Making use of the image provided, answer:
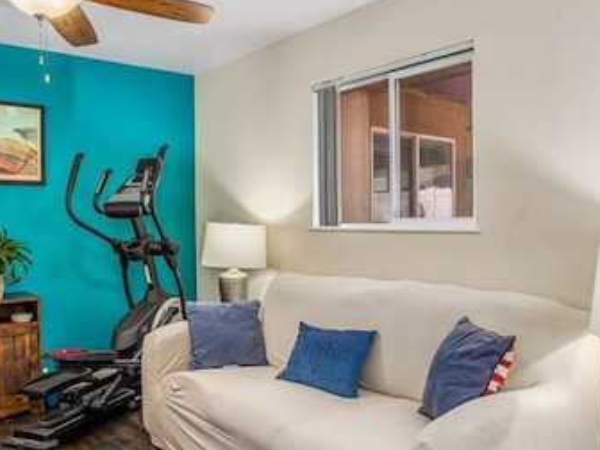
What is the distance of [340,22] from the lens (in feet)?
11.5

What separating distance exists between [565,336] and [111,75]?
3.74 metres

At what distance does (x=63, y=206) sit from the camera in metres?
4.29

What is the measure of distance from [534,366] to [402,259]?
1.10 meters

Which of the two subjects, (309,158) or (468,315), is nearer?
(468,315)

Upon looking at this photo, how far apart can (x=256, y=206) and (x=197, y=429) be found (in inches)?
75.6

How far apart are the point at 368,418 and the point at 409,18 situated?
204 cm

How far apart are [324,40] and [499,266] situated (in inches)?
72.0

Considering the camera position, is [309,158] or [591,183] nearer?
[591,183]

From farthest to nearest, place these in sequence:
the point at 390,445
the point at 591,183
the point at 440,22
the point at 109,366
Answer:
the point at 109,366 > the point at 440,22 > the point at 591,183 > the point at 390,445

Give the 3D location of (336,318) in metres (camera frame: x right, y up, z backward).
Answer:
(0.19, -0.47, -2.90)

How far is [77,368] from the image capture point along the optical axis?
3.44m

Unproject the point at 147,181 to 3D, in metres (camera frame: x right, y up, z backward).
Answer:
(-0.99, 0.28, -3.82)

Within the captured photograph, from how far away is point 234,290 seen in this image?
401cm

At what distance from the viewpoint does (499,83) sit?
8.65 feet

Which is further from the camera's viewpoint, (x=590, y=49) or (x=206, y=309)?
(x=206, y=309)

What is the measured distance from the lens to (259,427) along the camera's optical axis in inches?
90.6

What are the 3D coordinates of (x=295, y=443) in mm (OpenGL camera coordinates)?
(-13, -803, -2115)

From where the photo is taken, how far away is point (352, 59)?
341cm

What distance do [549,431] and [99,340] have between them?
3497mm

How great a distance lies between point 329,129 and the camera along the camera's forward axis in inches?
148

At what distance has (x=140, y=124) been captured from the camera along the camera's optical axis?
464 cm

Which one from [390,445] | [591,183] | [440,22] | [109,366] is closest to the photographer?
[390,445]
